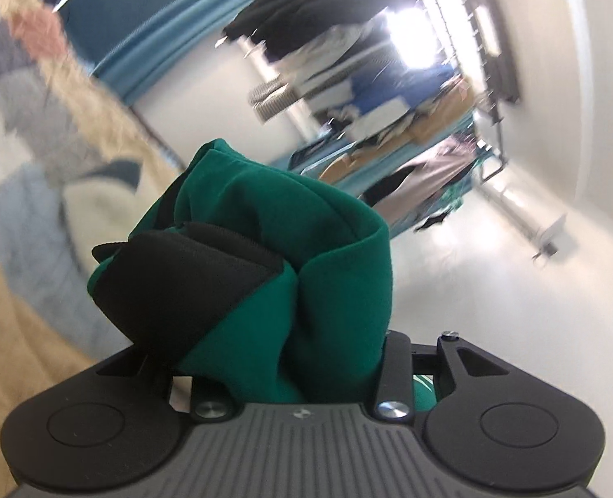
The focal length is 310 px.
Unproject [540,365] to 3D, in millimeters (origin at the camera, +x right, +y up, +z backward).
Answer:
(1445, -715, -1410)

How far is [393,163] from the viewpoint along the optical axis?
1.711 meters

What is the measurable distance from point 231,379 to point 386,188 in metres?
2.032

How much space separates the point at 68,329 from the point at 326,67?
1.772 metres

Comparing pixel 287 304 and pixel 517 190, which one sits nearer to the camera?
pixel 287 304

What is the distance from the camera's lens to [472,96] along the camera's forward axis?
1.540 meters

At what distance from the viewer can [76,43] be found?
2.656ft

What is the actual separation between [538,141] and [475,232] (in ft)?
3.110

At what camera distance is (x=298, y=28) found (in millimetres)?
1106

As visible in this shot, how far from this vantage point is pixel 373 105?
1.355 meters

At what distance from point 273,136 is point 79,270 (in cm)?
236.4

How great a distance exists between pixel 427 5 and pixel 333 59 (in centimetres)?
74.1

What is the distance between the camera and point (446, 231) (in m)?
2.478

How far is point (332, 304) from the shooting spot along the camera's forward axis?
0.252 feet

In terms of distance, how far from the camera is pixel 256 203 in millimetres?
87

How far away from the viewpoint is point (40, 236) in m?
0.267

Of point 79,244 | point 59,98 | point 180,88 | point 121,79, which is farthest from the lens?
point 180,88

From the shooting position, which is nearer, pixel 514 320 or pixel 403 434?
pixel 403 434

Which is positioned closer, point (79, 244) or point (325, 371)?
point (325, 371)

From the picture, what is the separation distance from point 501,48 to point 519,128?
77.2 centimetres

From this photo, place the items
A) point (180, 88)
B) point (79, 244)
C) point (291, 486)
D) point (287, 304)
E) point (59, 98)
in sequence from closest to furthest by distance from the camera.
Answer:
point (291, 486) → point (287, 304) → point (79, 244) → point (59, 98) → point (180, 88)

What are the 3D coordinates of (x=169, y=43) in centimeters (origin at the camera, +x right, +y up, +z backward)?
(-86.4, 129.9, -150.6)

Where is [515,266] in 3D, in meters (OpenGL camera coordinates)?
(1.546, -0.129, -1.918)
